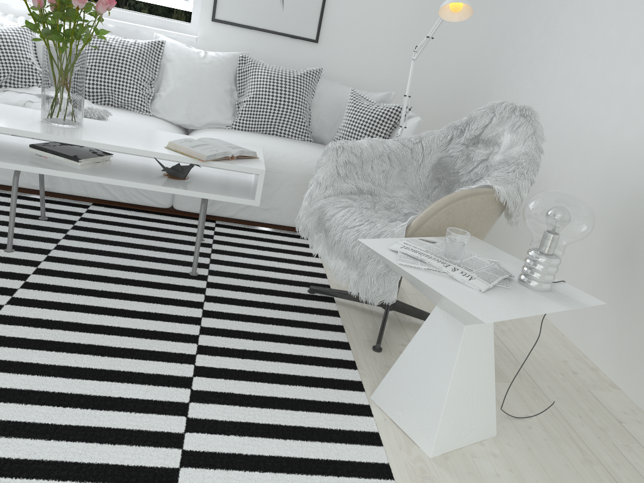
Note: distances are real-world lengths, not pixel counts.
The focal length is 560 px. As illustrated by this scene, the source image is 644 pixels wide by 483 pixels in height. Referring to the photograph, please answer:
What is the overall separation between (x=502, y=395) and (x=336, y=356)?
61 centimetres

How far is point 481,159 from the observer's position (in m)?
2.33

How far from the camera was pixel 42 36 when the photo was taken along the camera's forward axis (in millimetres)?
2170

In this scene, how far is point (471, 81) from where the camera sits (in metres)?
4.04

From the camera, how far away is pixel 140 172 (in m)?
2.40

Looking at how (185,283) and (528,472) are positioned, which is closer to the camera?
(528,472)

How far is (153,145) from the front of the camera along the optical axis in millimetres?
2305

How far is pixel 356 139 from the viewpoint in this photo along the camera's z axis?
323 centimetres

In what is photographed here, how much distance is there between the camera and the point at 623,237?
2318 mm

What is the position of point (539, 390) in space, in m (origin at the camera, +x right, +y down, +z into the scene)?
(0.81, 0.55, 2.08)

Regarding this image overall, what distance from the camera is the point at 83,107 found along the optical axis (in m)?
2.35

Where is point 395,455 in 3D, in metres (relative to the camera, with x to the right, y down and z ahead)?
(0.21, 0.60, 1.58)

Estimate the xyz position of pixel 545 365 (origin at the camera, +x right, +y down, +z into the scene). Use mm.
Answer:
(914, 505, 2280)

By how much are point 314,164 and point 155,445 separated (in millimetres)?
1944

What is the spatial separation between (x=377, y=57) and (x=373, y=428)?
2916 mm

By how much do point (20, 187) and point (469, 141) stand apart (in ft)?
7.41

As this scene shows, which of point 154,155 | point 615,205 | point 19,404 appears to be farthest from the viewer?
point 615,205

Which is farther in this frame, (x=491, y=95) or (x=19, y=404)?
(x=491, y=95)

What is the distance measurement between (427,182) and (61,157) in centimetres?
154

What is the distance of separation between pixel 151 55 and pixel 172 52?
13 cm

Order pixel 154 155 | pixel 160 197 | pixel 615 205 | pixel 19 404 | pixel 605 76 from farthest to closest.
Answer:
pixel 160 197
pixel 605 76
pixel 615 205
pixel 154 155
pixel 19 404

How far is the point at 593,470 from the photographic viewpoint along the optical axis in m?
1.69

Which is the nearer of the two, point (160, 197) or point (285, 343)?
point (285, 343)
